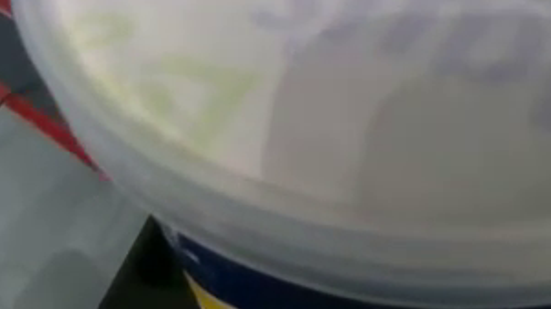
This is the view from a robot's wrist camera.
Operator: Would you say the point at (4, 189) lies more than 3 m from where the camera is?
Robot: no
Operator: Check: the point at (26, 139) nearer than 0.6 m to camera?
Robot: no
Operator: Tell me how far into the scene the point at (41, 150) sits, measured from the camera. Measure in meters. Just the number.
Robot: 1.29
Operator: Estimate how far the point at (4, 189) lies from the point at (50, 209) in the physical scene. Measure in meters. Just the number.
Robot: 0.11
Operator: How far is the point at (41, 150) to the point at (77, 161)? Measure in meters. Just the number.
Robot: 0.08
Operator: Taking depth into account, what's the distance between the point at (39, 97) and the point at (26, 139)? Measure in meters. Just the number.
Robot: 0.11
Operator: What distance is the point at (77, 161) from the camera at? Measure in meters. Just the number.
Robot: 1.28
